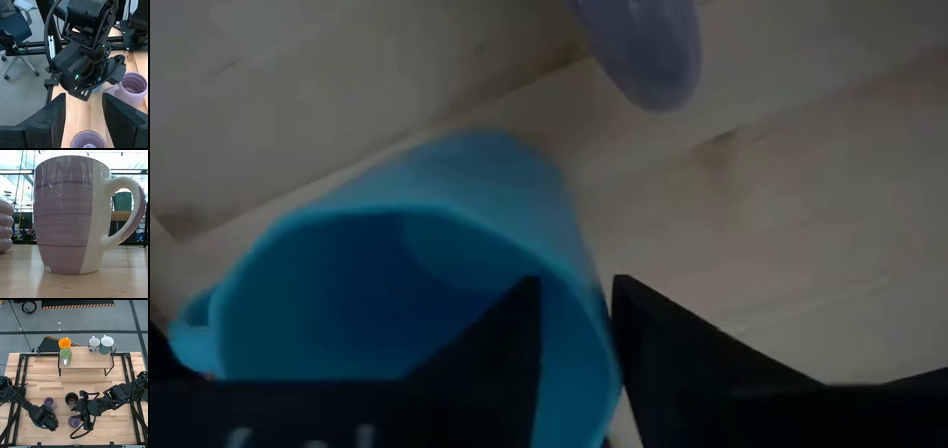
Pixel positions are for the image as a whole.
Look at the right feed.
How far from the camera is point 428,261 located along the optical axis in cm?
18.4

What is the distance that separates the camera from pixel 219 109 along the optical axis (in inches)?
6.50

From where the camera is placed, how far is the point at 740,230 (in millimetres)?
187

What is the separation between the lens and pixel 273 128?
169 mm

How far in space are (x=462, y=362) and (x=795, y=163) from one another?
16.2 cm

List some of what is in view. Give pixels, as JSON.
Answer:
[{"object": "blue mug", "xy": [374, 298]}]

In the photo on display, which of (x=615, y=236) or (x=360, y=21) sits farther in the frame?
(x=615, y=236)

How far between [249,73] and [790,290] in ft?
0.783

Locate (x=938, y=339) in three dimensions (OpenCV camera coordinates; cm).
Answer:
(18.4, 5.4, 21.1)

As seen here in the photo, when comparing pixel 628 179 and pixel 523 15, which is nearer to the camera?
pixel 523 15

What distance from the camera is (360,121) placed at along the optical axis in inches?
6.60

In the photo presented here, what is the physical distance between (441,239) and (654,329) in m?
0.120

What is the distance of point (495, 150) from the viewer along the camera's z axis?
0.522ft

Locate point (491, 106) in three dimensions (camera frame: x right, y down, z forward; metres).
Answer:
(-0.022, -0.044, 0.165)

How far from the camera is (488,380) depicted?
0.061 m

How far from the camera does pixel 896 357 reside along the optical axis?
21.6 centimetres

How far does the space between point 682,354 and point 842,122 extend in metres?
0.148
